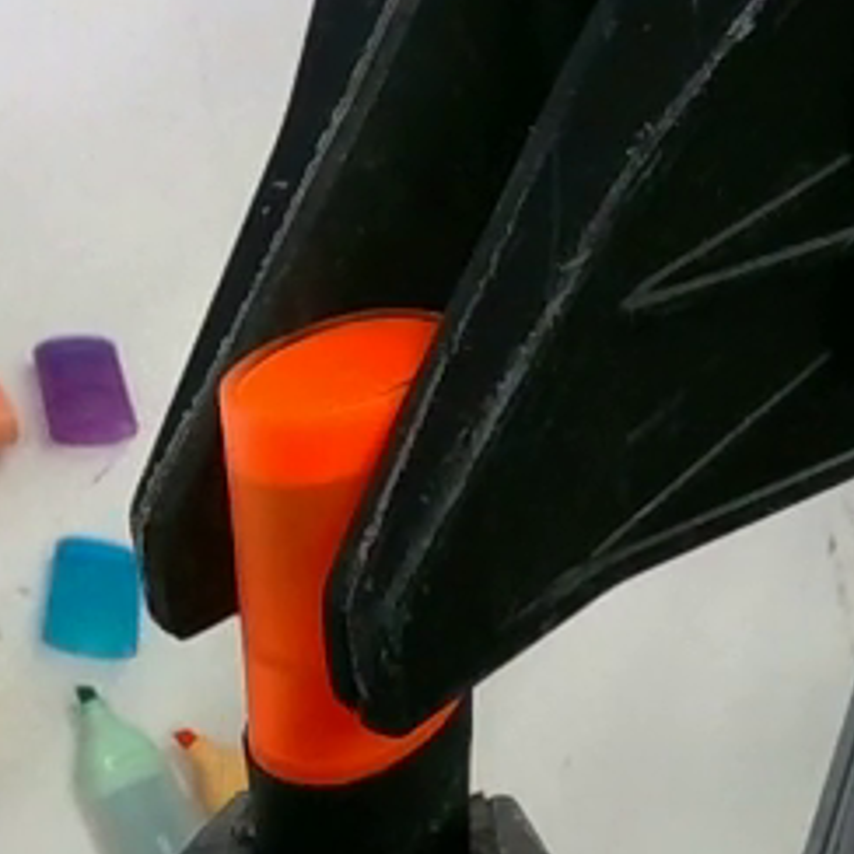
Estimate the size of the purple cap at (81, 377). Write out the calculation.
Actual size ≈ 3.3 cm
Opposite edges: (74, 337), (95, 443)
Size in pixels = √((95 - 74)² + (443 - 337)²) = 108 px
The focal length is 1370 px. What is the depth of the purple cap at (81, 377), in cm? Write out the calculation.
Distance = focal length · actual size / size in pixels = 1370 · 3.3 / 108 = 41.9 cm
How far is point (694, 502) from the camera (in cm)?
12.3
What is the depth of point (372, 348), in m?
0.106
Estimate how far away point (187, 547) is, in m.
0.108
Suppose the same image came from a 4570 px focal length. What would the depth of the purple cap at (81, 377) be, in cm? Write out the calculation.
Distance = focal length · actual size / size in pixels = 4570 · 3.3 / 108 = 139.6 cm
